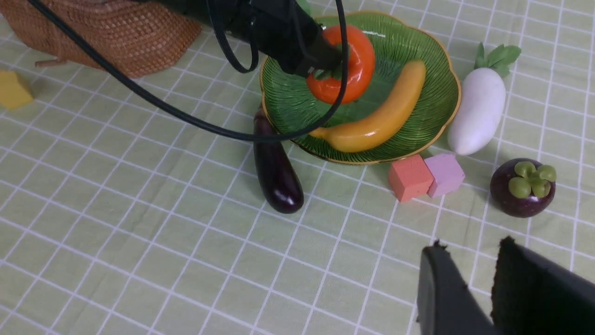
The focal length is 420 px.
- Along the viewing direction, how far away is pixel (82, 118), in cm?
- Close to 56.4 centimetres.
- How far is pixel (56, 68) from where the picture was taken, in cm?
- 61.3 centimetres or so.
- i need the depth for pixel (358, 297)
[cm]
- About 43.6 centimetres.
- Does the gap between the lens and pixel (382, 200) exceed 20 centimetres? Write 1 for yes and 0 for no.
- 1
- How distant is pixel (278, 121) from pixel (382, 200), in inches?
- Approximately 6.3 inches.
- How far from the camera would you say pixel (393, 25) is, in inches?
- Its depth is about 22.9 inches.
